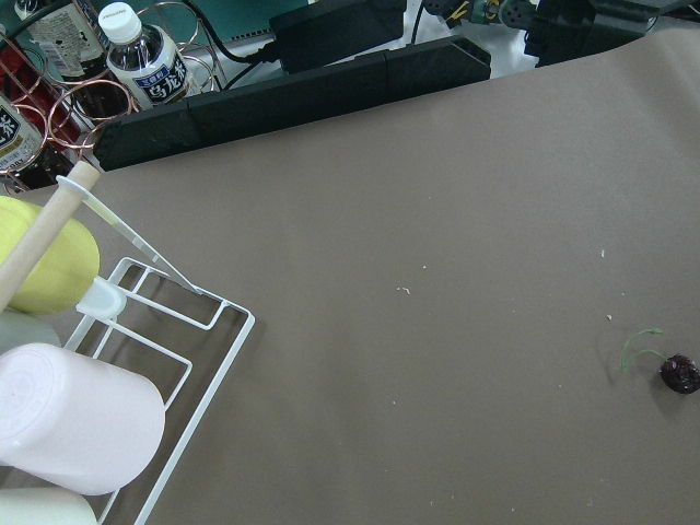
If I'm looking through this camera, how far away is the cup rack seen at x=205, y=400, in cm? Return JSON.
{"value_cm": 39.2}
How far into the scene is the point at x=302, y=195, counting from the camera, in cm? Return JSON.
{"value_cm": 46.4}
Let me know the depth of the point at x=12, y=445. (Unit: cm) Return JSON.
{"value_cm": 23.6}
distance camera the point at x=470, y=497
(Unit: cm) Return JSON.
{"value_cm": 35.6}
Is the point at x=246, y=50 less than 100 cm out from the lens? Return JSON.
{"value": true}
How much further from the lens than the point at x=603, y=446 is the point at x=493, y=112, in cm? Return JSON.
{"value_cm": 12.2}
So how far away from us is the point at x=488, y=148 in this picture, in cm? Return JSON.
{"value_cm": 46.8}
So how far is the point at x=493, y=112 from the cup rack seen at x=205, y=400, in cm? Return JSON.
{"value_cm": 36.4}
